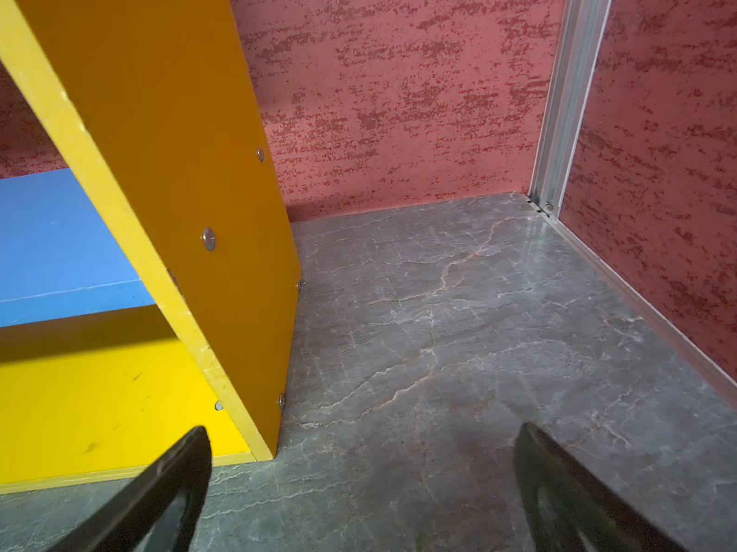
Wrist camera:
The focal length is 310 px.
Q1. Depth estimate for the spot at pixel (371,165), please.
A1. 17.5 inches

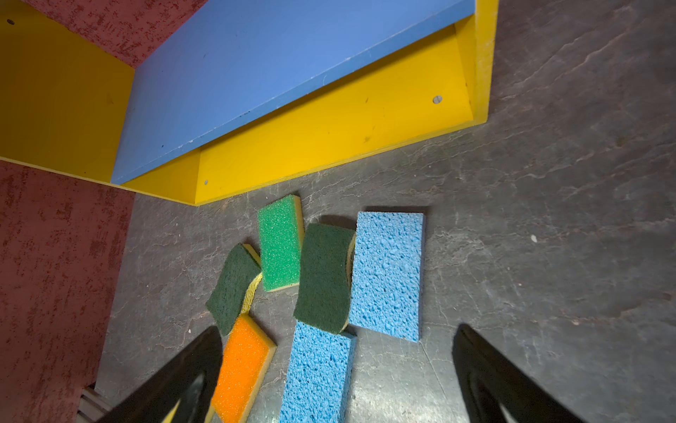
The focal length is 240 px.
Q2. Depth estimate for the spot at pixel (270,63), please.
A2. 8.5 inches

